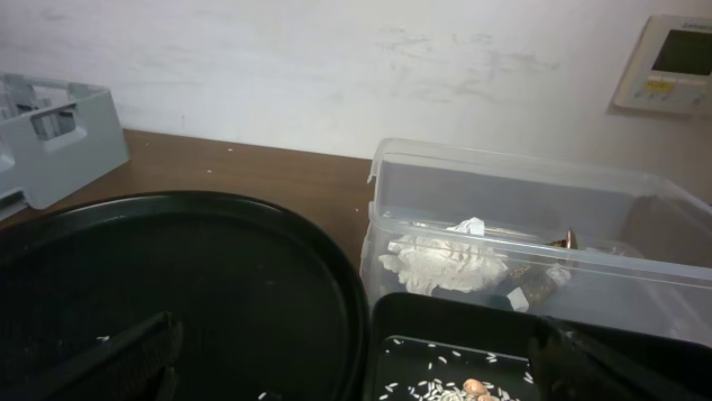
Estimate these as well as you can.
[request] Which object lies further away from the lens, point 669,118 or point 691,383? Tell me briefly.
[reply] When point 669,118 and point 691,383 are compared by camera distance, the farther is point 669,118.
